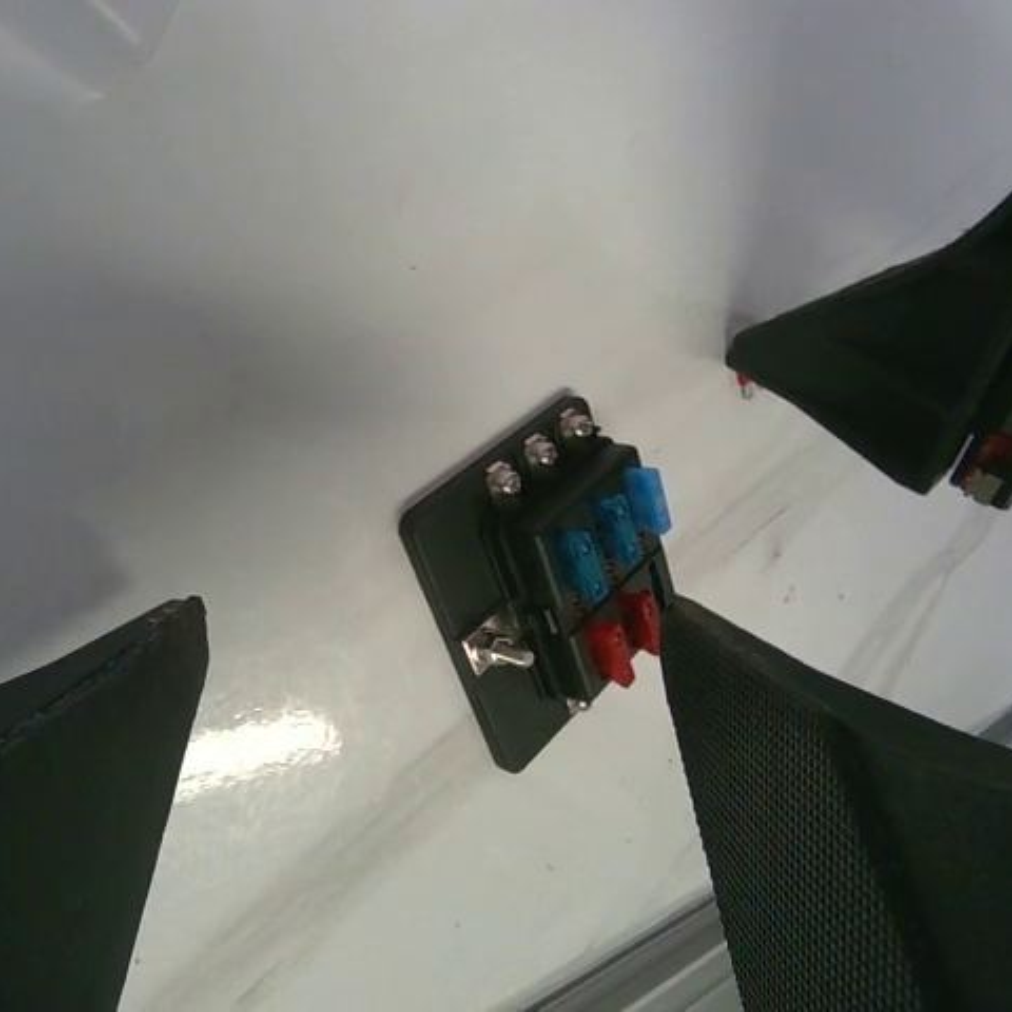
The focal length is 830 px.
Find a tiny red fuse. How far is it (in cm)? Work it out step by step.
Position in the image: (608, 641)
Opposite edges: (602, 622), (618, 684)
Size in the image = √((618 - 602)² + (684 - 622)²) = 64 px
Physical size ≈ 1.8 cm
Distance from the camera = focal length · physical size / size in the image = 830 · 1.8 / 64 = 23.3 cm
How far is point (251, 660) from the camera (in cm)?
17.9
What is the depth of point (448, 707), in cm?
21.8
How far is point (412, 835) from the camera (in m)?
0.22
